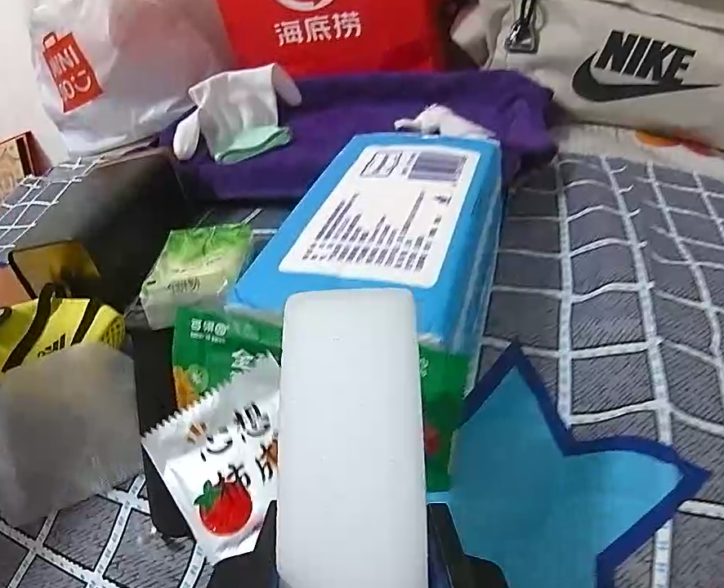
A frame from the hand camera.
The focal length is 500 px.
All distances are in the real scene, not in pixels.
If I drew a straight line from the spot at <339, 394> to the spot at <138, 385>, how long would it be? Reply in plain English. It's about 16.5 cm.
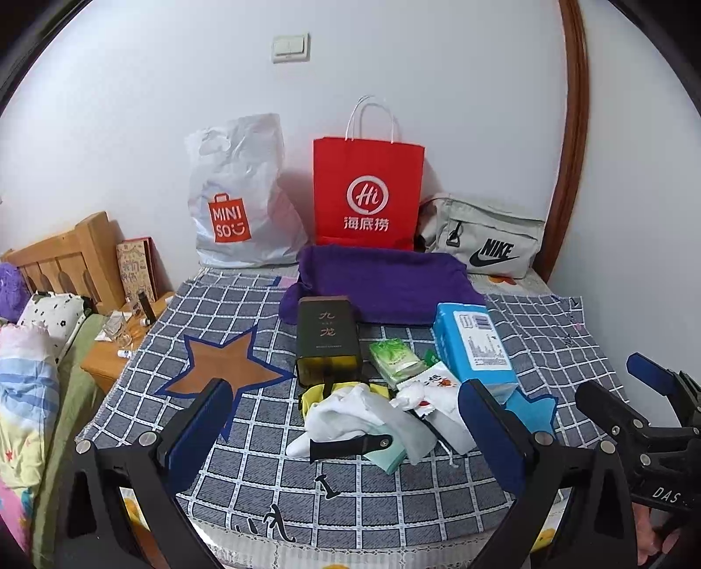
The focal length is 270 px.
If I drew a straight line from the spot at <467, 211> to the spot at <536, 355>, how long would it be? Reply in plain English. It's about 34.9 cm.
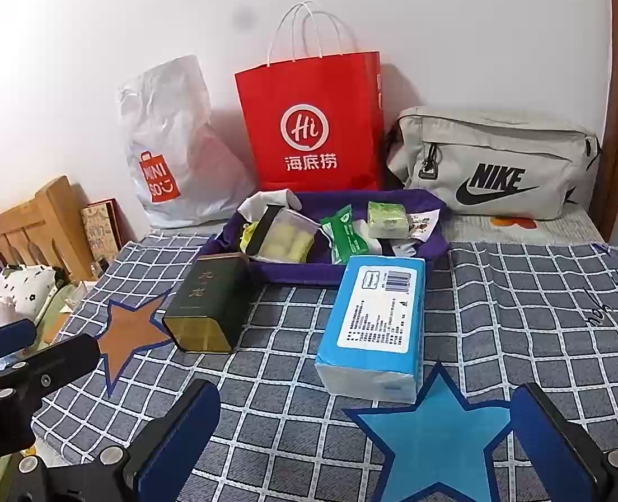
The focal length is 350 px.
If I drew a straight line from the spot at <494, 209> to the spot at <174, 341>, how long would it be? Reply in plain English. It's about 52.6 cm.
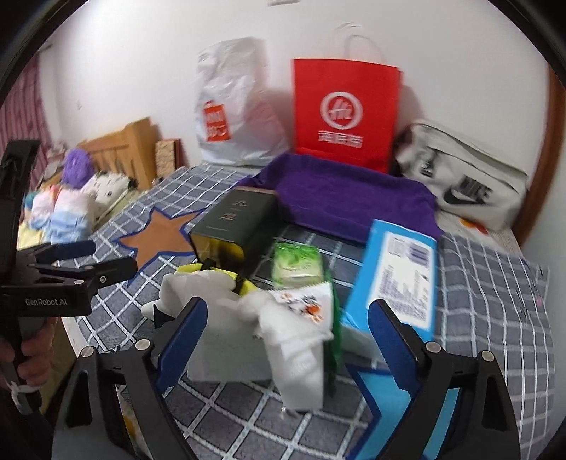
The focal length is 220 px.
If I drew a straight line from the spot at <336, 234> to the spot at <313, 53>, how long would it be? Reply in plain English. It's about 48.7 cm.
